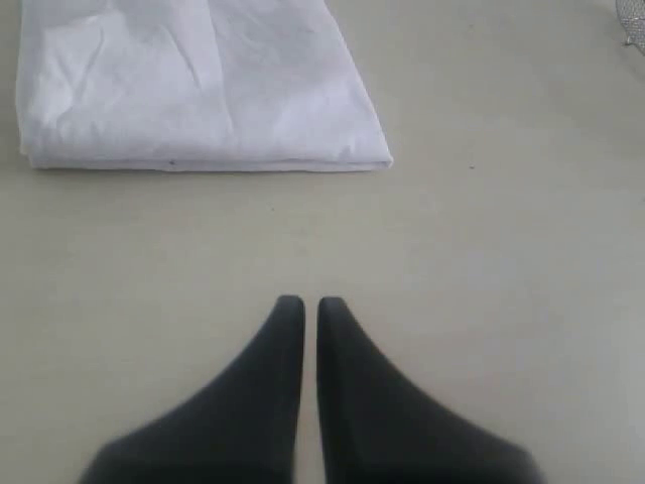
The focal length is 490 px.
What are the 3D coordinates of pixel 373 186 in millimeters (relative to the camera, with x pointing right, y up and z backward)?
(38, 24, -357)

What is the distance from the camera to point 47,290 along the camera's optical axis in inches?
9.89

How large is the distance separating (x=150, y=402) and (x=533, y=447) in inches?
7.90

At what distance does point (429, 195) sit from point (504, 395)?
14.6 cm

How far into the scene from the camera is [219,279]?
280mm

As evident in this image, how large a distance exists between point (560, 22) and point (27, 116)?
1.939ft

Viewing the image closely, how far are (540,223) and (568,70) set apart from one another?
0.818ft

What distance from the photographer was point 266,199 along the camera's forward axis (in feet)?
1.062

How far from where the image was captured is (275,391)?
0.070 meters

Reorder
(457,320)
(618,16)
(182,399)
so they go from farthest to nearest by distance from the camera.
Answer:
(618,16), (457,320), (182,399)

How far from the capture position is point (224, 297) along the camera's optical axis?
0.898 ft

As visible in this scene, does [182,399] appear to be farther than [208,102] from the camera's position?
No

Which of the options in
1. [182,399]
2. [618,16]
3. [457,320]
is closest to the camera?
[182,399]

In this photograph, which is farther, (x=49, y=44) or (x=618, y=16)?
(x=618, y=16)

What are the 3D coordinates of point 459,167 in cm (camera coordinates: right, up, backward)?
(11.0, 4.1, -39.5)

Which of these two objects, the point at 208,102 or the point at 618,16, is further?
the point at 618,16

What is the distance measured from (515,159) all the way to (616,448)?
0.227 meters

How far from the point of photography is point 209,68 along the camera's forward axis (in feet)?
1.115

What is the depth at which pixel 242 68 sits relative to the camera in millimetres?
352

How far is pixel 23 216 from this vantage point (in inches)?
10.70

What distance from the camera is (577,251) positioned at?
1.224 ft

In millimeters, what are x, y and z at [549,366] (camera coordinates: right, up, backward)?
(139, -89, -304)

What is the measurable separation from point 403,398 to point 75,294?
230mm
